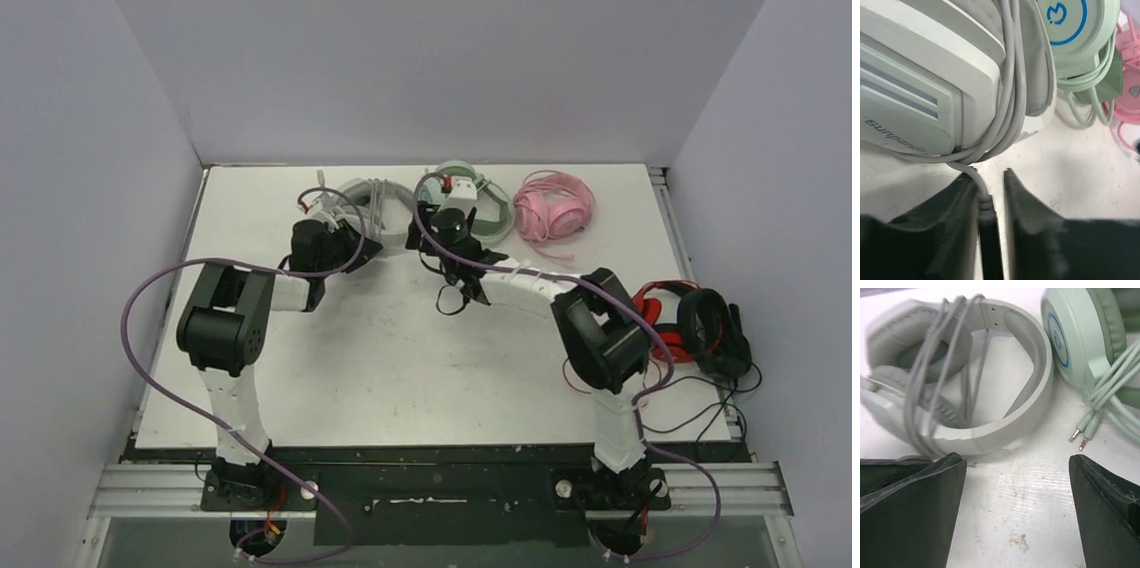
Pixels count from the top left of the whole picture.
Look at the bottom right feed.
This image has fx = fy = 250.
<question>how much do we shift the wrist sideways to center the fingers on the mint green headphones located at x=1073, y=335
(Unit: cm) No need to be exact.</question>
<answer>4 centimetres to the right</answer>
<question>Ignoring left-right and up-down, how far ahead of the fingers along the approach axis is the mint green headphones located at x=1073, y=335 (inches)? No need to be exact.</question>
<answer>approximately 4 inches</answer>
